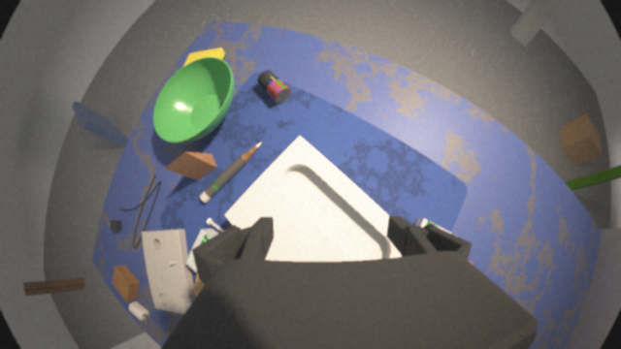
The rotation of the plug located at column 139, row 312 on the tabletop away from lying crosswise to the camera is 15°.
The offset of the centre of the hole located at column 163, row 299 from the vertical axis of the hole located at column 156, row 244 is 11.3 cm.
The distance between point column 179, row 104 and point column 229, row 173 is 20.4 cm.
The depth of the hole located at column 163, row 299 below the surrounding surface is 1.1 cm.
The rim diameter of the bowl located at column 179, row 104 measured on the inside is 17.3 cm.
